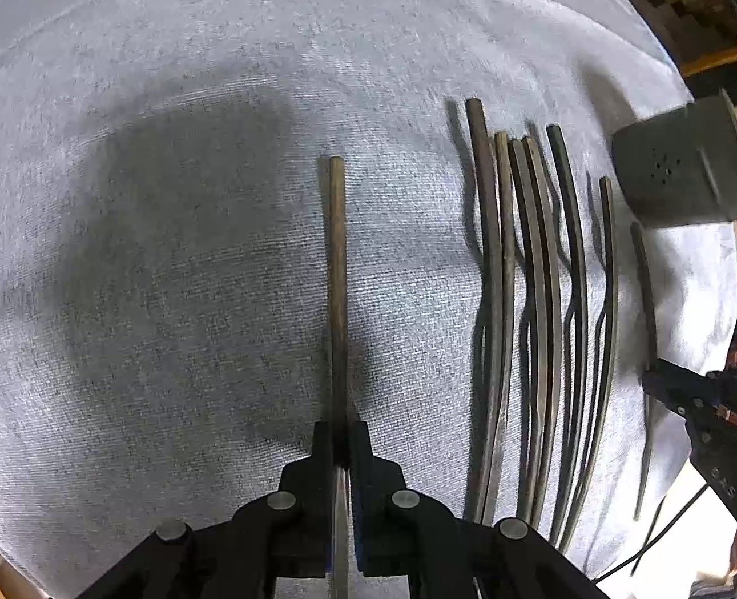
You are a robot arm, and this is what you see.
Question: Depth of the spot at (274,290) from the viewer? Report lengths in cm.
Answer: It's roughly 10.1 cm from the lens.

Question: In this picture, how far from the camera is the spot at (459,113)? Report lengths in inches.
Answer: About 4.8 in from the camera.

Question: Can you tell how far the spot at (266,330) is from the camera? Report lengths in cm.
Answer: 10.0 cm, roughly.

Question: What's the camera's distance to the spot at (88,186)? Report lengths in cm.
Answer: Its depth is about 8.4 cm.

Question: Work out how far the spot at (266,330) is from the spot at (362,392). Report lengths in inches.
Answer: That's roughly 1.4 in.

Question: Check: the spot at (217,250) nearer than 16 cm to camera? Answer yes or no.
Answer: yes

